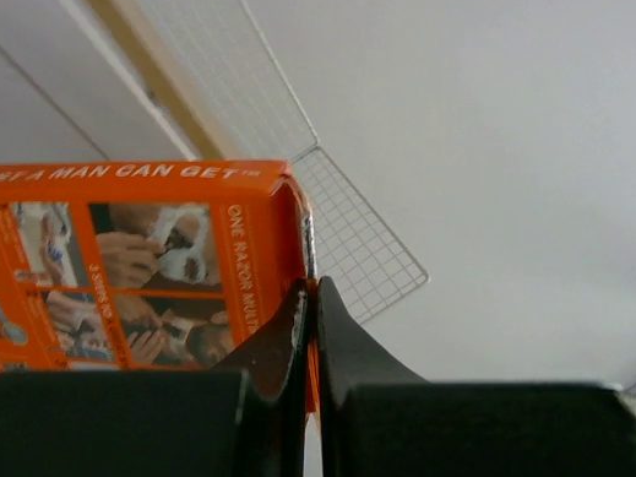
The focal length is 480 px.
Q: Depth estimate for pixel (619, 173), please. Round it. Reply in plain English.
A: Relative to the camera, pixel (619, 173) sits at a depth of 62 cm.
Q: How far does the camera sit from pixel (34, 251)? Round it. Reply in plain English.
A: Pixel (34, 251) appears at a camera distance of 15 cm.
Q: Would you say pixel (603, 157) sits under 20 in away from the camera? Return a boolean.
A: False
